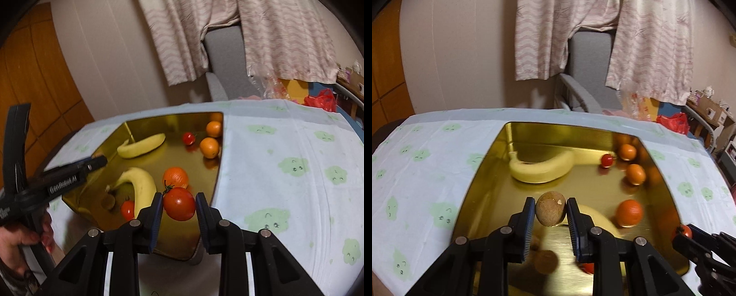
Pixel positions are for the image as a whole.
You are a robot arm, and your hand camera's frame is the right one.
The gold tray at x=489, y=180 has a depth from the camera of 21.0 cm.
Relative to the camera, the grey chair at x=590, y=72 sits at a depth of 85.3 cm.
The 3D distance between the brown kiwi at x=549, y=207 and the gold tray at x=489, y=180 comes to 14.0 cm.
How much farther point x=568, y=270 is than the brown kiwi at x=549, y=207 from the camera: 2.3 cm.
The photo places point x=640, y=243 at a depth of 5.8 cm.
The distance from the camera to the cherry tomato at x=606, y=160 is 26.4 cm.
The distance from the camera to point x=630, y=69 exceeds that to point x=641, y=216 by 65.8 cm.
